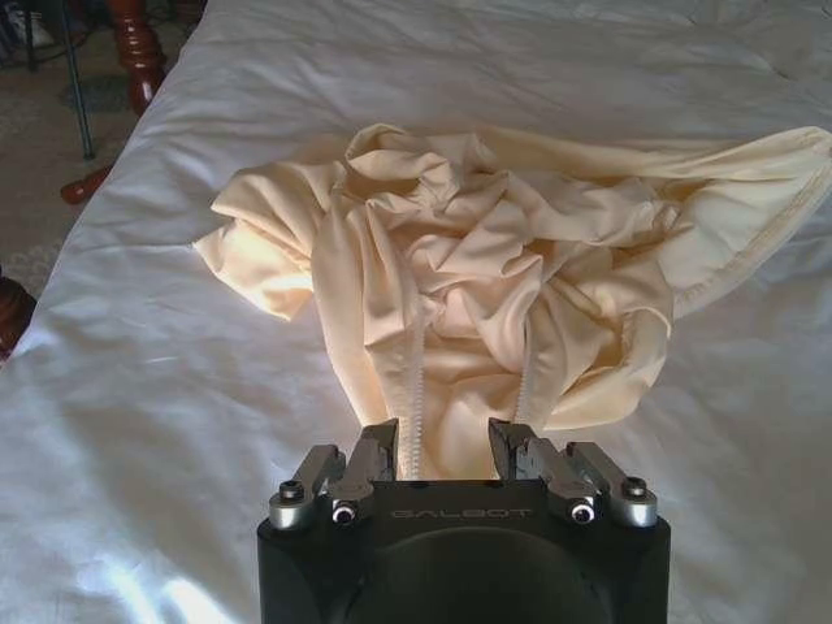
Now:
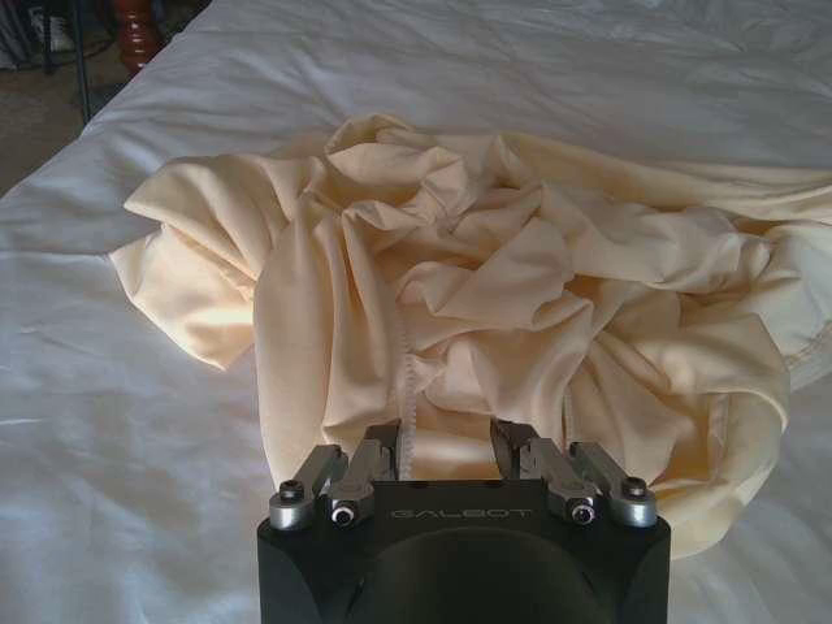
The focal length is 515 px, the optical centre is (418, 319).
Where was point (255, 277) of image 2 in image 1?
[308, 254]
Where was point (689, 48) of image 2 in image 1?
[644, 26]
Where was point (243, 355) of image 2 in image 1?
[301, 308]
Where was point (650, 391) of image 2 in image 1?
[587, 316]
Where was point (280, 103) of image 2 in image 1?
[290, 108]
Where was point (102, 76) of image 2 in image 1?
[85, 69]
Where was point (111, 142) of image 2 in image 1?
[164, 153]
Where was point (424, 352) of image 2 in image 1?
[430, 295]
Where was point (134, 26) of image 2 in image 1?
[130, 29]
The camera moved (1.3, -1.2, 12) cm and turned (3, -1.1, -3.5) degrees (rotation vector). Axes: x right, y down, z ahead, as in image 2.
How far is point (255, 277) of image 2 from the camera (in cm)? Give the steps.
In image 1: (308, 254)
Lens distortion: small
Corrected for the turn = (308, 254) rotated by (-3, 1.1, 3.5) degrees = (322, 275)
Parallax in x = 322 − 255 = 67 px
Pixels from centre = 322 − 418 = -96 px
Depth = (focal length × move right − pixels from centre × move ahead) ÷ parallax = (515 × 1.3 − (-96) × 12) ÷ 67 = (669.5 − (-1152)) ÷ 67 = 1821.5 ÷ 67 = 27.2 cm
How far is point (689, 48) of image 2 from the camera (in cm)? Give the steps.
In image 1: (644, 26)
Lens distortion: small
Corrected for the turn = (644, 26) rotated by (-3, 1.1, 3.5) degrees = (666, 72)
Parallax in y = 72 − 48 = 24 px
Pixels from centre = 72 − 319 = -247 px
Depth = (focal length × move down − pixels from centre × move ahead) ÷ parallax = (515 × (-1.2) − (-247) × 12) ÷ 24 = (-618 − (-2964)) ÷ 24 = 2346 ÷ 24 = 97.8 cm
